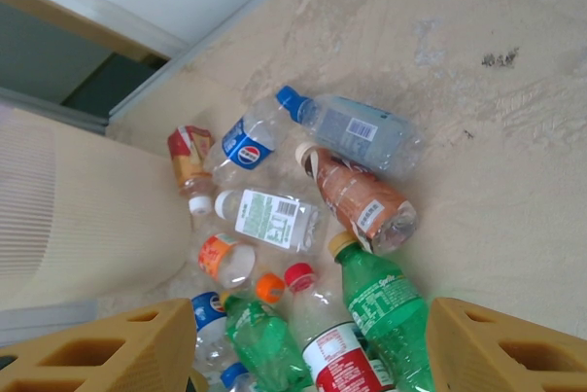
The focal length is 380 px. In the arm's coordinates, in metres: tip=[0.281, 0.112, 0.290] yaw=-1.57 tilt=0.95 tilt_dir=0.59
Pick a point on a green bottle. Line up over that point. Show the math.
Green bottle: pixel (389, 321)
Spot straight below the gripper: (528, 296)
Error right in the picture ≈ -0.095 m
Error up in the picture ≈ -0.020 m
Picture right, in the arm's axes = (cos(yaw), sin(yaw)) = (cos(-1.57), sin(-1.57)) = (0.001, -1.000)
Picture up, in the arm's axes = (-sin(yaw), cos(yaw)) = (1.000, 0.001)
Move = error right × picture right + error up × picture up = -0.095 × (0.001, -1.000) + (-0.020) × (1.000, 0.001) = (-0.020, 0.095) m
Goal = tip + move = (0.281, 0.112) + (-0.020, 0.095) = (0.261, 0.207) m
Distance to move = √((-0.020)² + 0.095²) = 0.097 m
Lined up already (within 0.02 m)? 0.097 ≥ 0.02, so no
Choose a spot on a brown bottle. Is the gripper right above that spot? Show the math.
Brown bottle: pixel (365, 204)
Spot straight below the gripper: (528, 296)
Error right in the picture ≈ -0.108 m
Error up in the picture ≈ 0.077 m
Picture right, in the arm's axes = (cos(yaw), sin(yaw)) = (cos(-1.57), sin(-1.57)) = (0.001, -1.000)
Picture up, in the arm's axes = (-sin(yaw), cos(yaw)) = (1.000, 0.001)
Move = error right × picture right + error up × picture up = -0.108 × (0.001, -1.000) + 0.077 × (1.000, 0.001) = (0.077, 0.108) m
Goal = tip + move = (0.281, 0.112) + (0.077, 0.108) = (0.358, 0.220) m
Distance to move = √(0.077² + 0.108²) = 0.133 m
Lined up (within 0.02 m)? 0.133 ≥ 0.02, so no
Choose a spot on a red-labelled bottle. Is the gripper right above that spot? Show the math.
Red-labelled bottle: pixel (335, 360)
Spot straight below the gripper: (528, 296)
Error right in the picture ≈ -0.144 m
Error up in the picture ≈ -0.054 m
Picture right, in the arm's axes = (cos(yaw), sin(yaw)) = (cos(-1.57), sin(-1.57)) = (0.001, -1.000)
Picture up, in the arm's axes = (-sin(yaw), cos(yaw)) = (1.000, 0.001)
Move = error right × picture right + error up × picture up = -0.144 × (0.001, -1.000) + (-0.054) × (1.000, 0.001) = (-0.054, 0.144) m
Goal = tip + move = (0.281, 0.112) + (-0.054, 0.144) = (0.227, 0.256) m
Distance to move = √((-0.054)² + 0.144²) = 0.154 m
Lined up (within 0.02 m)? 0.154 ≥ 0.02, so no
